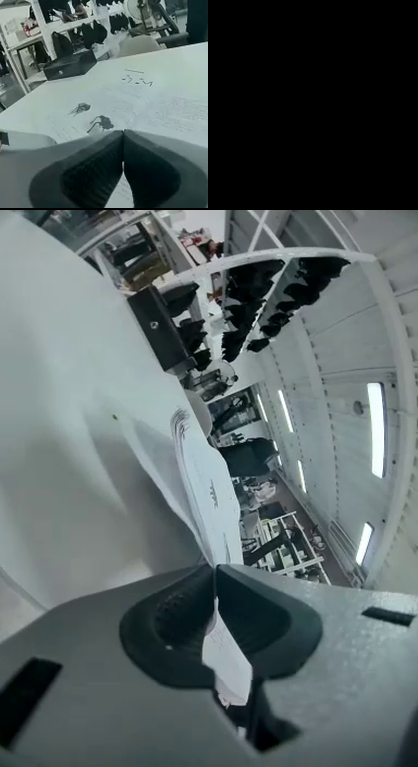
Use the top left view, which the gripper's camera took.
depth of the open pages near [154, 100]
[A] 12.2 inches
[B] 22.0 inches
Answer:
[A]
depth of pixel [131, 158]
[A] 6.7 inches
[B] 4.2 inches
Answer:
[B]
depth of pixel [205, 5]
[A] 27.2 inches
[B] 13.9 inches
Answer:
[A]
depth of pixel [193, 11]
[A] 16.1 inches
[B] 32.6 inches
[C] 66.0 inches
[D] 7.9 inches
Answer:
[B]
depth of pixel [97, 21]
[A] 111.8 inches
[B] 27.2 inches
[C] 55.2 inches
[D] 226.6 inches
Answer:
[C]
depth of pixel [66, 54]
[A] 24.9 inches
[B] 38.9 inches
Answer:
[B]
